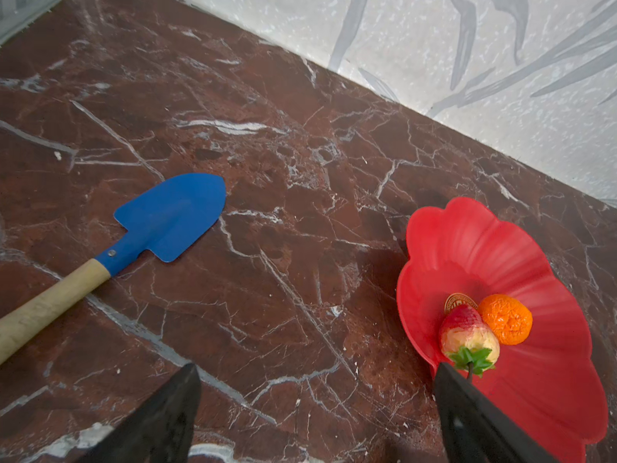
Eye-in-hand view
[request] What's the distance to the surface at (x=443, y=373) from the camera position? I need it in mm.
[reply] 86
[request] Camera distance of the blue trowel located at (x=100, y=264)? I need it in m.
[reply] 0.193
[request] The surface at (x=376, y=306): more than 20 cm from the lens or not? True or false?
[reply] true
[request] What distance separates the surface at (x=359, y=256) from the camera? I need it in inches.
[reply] 11.4
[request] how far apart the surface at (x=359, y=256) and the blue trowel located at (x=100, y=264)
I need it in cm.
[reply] 22.9
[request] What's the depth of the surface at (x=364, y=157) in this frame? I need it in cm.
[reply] 36.3
